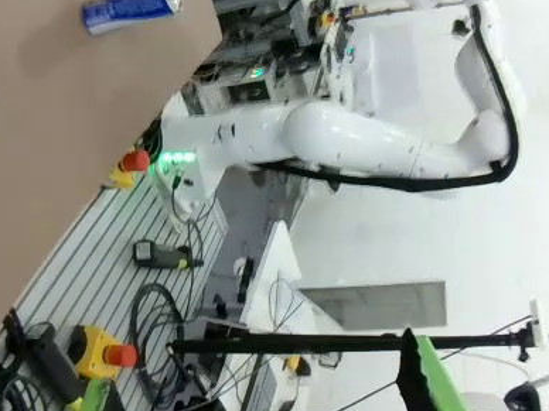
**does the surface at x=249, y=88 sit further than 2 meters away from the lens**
Yes.

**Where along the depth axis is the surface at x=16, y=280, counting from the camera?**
50.2 centimeters.

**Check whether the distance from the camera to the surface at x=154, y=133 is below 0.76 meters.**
No.

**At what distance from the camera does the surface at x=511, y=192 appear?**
344.6 centimeters.

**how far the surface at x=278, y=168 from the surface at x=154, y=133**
26.3 centimeters.

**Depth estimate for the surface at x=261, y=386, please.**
119.9 centimeters.

